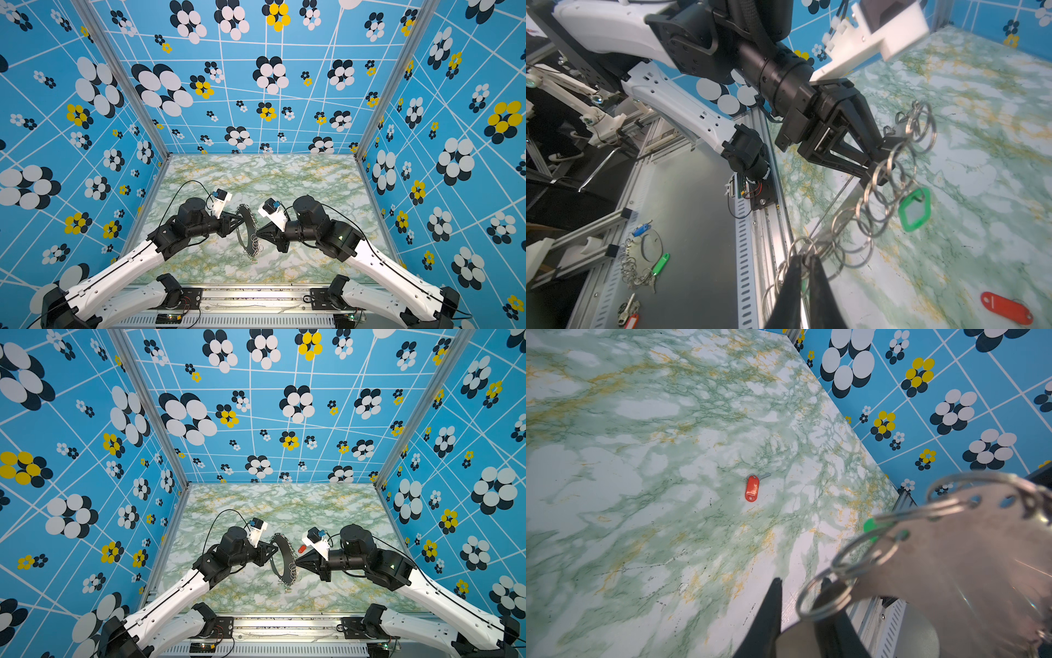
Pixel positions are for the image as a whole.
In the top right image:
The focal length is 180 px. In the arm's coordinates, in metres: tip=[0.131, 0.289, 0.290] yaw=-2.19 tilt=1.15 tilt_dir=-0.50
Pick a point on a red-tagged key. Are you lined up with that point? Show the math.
Red-tagged key: at (1007, 307)
Spot straight below the gripper: (845, 299)
Gap right in the image ≈ 0.212 m
Gap up in the image ≈ -0.016 m
Image right, in the arm's axes = (cos(yaw), sin(yaw)) = (cos(-2.19), sin(-2.19)) = (-0.580, -0.814)
Image up, in the arm's axes = (-sin(yaw), cos(yaw)) = (0.814, -0.580)
Move = gap right * image right + gap up * image up = 0.212 * (-0.580, -0.814) + (-0.016) * (0.814, -0.580) = (-0.136, -0.163) m
Target = tip + move = (0.131, 0.289) + (-0.136, -0.163) = (-0.005, 0.126) m
Distance to move = sqrt((-0.136)^2 + (-0.163)^2) = 0.212 m
Lined up (within 0.02 m)? 0.212 >= 0.02, so no
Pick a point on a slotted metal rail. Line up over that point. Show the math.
Slotted metal rail: at (746, 242)
Spot straight below the gripper: (845, 299)
Gap right in the image ≈ -0.213 m
Gap up in the image ≈ 0.104 m
Image right, in the arm's axes = (cos(yaw), sin(yaw)) = (cos(-2.19), sin(-2.19)) = (-0.580, -0.814)
Image up, in the arm's axes = (-sin(yaw), cos(yaw)) = (0.814, -0.580)
Move = gap right * image right + gap up * image up = -0.213 * (-0.580, -0.814) + 0.104 * (0.814, -0.580) = (0.208, 0.113) m
Target = tip + move = (0.131, 0.289) + (0.208, 0.113) = (0.339, 0.402) m
Distance to move = sqrt(0.208^2 + 0.113^2) = 0.237 m
Already lined up (within 0.02 m)? 0.237 >= 0.02, so no
